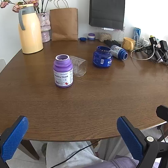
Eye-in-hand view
- How far away from the viewer does the brown table located at (90, 100) sit (cm)? Tell me briefly.
- About 31.3 centimetres.
- Along the viewing direction, how far away is the upright open purple jar located at (63, 71) (cm)? Tell me briefly.
- Close to 30.9 centimetres.
- The upright open purple jar located at (63, 71): how long (cm)? Answer in a sentence.
- I'd put the upright open purple jar located at (63, 71) at 10.8 centimetres.
